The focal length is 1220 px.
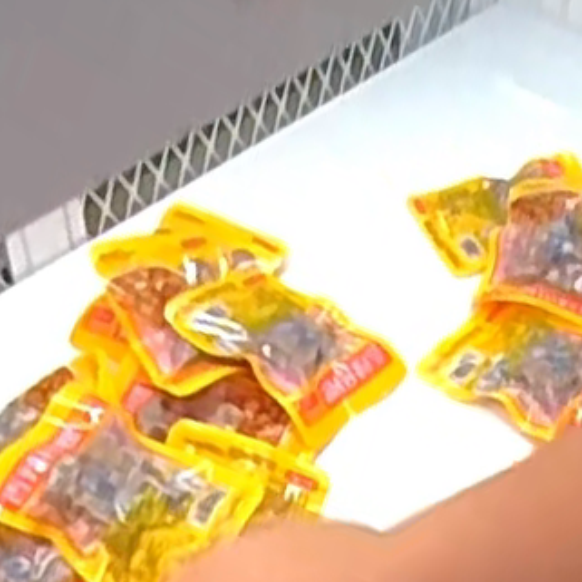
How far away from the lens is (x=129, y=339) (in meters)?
0.674

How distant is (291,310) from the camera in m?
0.687

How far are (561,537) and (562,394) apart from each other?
0.268 m

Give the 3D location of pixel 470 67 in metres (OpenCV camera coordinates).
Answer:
(0.126, -0.157, 0.845)

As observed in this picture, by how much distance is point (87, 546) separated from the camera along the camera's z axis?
22.66 inches

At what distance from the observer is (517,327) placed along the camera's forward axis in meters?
0.679

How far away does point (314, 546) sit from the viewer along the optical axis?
0.443 metres

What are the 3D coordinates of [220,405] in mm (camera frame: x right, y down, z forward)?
(-36, 60, 656)

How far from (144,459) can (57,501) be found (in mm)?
44

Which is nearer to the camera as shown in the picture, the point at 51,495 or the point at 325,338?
the point at 51,495

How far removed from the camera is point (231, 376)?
661 millimetres

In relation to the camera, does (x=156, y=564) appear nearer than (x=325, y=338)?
Yes

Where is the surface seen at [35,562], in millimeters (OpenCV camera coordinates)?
(-114, 122, 577)

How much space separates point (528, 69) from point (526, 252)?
19.0 centimetres

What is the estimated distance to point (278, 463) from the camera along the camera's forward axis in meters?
0.619

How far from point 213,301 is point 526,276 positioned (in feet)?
0.597

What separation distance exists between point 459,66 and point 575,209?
6.97 inches

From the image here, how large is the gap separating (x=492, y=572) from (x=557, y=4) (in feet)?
1.955

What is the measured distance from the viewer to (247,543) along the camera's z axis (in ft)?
1.533

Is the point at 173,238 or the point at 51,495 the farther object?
the point at 173,238

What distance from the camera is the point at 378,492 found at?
67.2cm
